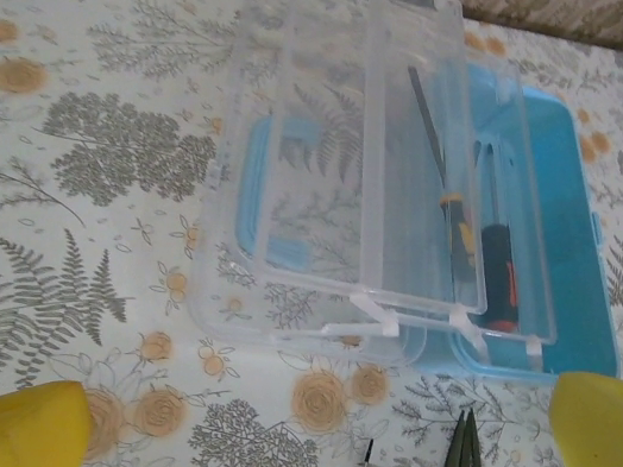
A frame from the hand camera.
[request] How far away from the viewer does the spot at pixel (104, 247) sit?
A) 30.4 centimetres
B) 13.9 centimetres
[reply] A
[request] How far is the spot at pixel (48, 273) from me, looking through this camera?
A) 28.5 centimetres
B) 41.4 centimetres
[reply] A
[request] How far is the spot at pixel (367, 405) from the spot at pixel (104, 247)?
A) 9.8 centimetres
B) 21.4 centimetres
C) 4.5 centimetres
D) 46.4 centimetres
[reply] B
